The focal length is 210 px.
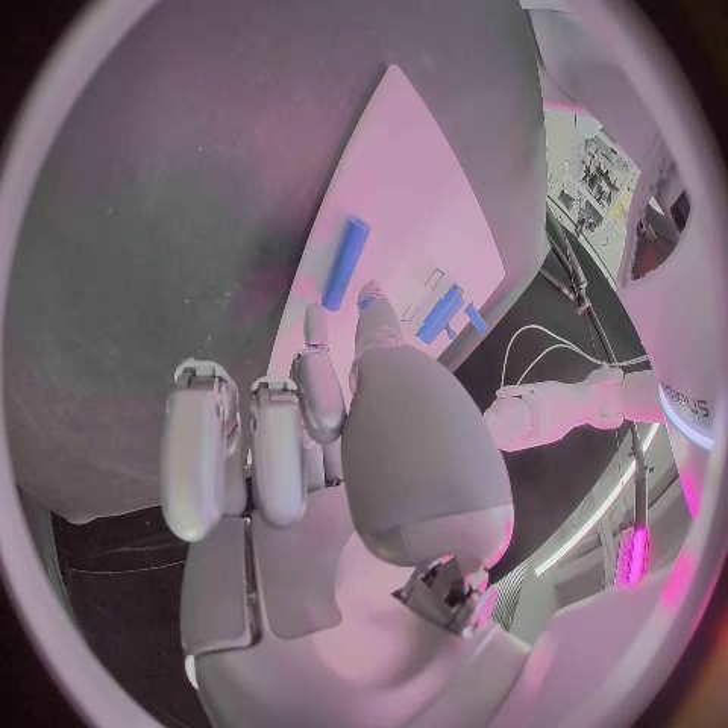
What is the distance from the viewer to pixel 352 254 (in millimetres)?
111

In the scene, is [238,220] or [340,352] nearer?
[238,220]

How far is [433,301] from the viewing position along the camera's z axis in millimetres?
204

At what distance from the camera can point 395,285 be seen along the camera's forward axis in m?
0.175

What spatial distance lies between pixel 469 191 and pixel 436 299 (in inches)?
3.68

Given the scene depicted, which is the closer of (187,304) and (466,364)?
(187,304)

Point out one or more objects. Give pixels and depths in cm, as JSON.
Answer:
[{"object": "blue rod", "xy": [345, 263], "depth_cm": 11.4}]

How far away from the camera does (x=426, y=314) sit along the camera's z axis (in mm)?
217

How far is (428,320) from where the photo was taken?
219mm

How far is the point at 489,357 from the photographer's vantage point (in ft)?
2.245

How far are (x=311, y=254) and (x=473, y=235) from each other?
179 millimetres

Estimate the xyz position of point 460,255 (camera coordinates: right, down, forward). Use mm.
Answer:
(114, -94, 195)

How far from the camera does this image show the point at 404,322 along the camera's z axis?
21.3 cm

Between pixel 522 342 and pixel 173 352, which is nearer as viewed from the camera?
pixel 173 352

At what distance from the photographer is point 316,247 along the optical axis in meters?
0.113

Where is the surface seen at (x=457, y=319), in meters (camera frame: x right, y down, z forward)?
(0.167, -0.058, 0.312)

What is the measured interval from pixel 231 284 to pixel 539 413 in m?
0.512
